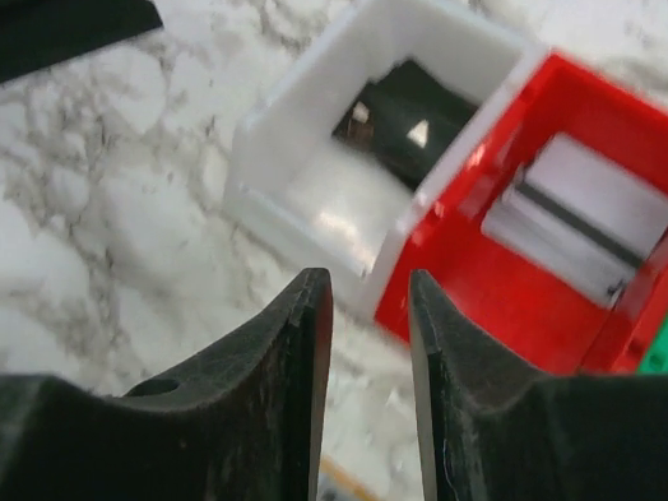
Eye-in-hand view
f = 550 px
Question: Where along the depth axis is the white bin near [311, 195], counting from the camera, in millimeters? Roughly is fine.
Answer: 381

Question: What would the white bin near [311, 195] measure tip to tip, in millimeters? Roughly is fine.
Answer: 185

